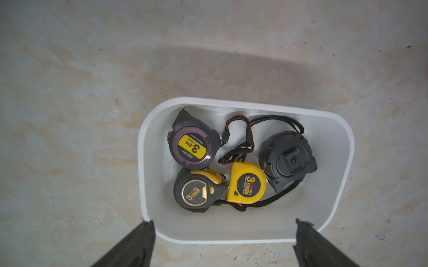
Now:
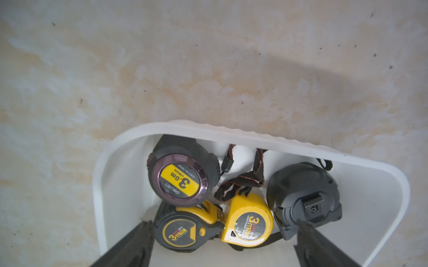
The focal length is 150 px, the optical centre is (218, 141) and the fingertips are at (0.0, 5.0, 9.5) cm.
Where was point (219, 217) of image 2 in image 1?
[223, 181]
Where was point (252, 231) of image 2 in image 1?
[250, 189]
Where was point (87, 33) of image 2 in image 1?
[122, 53]
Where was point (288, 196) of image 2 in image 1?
[272, 152]
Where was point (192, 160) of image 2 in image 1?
[200, 130]
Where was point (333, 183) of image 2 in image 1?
[304, 139]
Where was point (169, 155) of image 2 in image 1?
[184, 128]
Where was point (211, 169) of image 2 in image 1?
[214, 138]
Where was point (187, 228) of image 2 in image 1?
[200, 188]
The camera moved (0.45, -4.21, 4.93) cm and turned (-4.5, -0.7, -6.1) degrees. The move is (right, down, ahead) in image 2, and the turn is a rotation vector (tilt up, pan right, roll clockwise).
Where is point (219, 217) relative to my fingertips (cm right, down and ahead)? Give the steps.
Same point in image 1: (223, 181)
Lens distortion: small
Without the rotation = (223, 181) rotated by (4.5, 0.7, 6.1) degrees = (221, 169)
Disparity in y = 169 − 217 = -48 px
Pixels from centre = 169 − 141 = 28 px
Depth = (focal length × move down − pixels from centre × move ahead) / disparity = (150 × (-4.21) − 28 × 4.93) / (-48) = (-631.5 − 138.04) / (-48) = -769.54 / (-48) = 16.0 cm
Right of the camera ≈ 0.0 cm
Down from the camera ≈ 7.6 cm
From the fingertips = (right, down, depth) − fingertips = (0.0, 7.6, 16.0) − (0.0, 5.0, 9.5) = (0.0, 2.6, 6.5) cm
Would closing now pinch that exact spot? no
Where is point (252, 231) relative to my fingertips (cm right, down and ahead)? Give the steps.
Same point in image 1: (250, 189)
Lens distortion: small
Without the rotation = (250, 189) rotated by (4.5, 0.7, 6.1) degrees = (247, 180)
Disparity in y = 180 − 231 = -51 px
Pixels from centre = 180 − 141 = 39 px
Depth = (focal length × move down − pixels from centre × move ahead) / disparity = (150 × (-4.21) − 39 × 4.93) / (-51) = (-631.5 − 192.27) / (-51) = -823.77 / (-51) = 16.2 cm
Right of the camera ≈ 3.6 cm
Down from the camera ≈ 9.1 cm
From the fingertips = (right, down, depth) − fingertips = (3.6, 9.1, 16.2) − (0.0, 5.0, 9.5) = (3.6, 4.1, 6.7) cm
Would closing now pinch that exact spot? no
